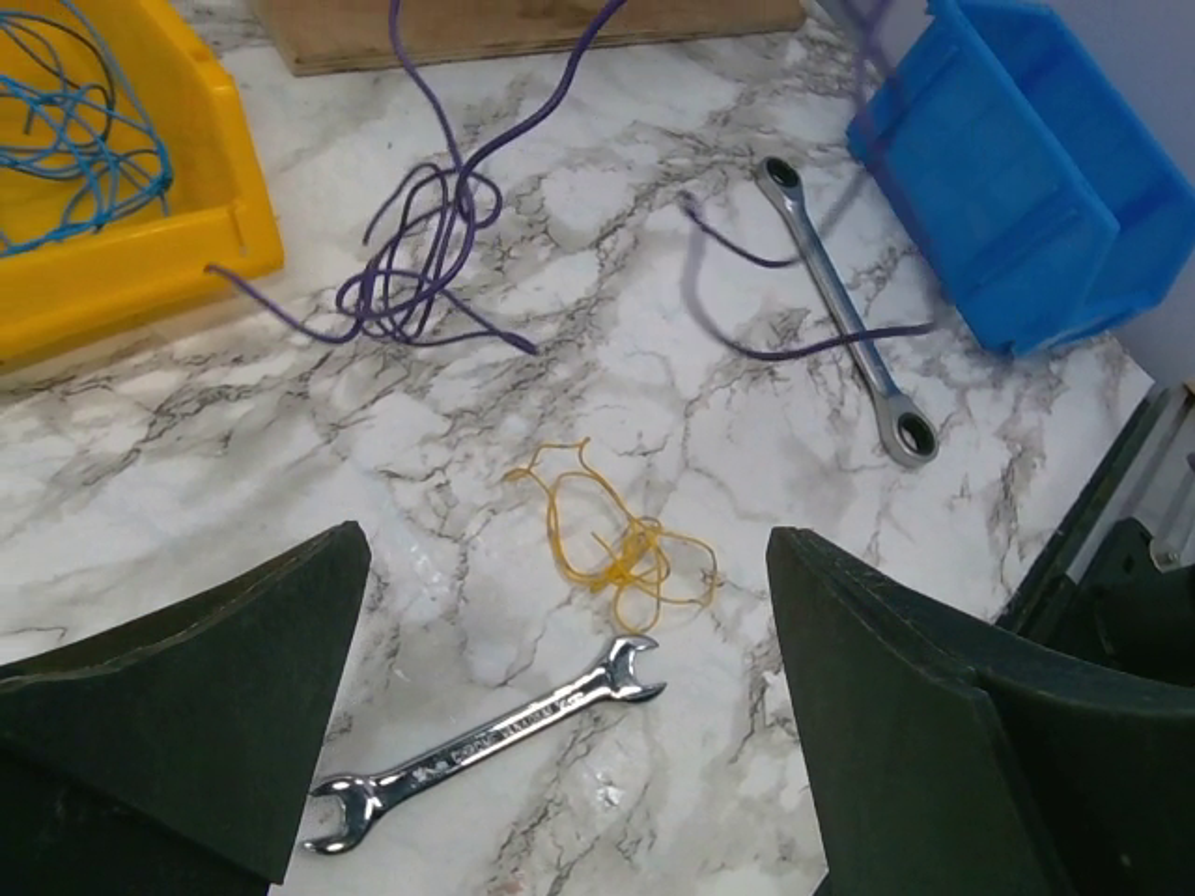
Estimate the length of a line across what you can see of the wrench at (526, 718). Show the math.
True span ≈ 12.1 cm
Edges: (341, 812), (631, 666)
Span in pixels = √((631 - 341)² + (812 - 666)²) = 325 px
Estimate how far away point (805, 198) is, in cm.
51.0
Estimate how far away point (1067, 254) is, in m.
0.452
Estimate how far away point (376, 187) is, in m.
0.362
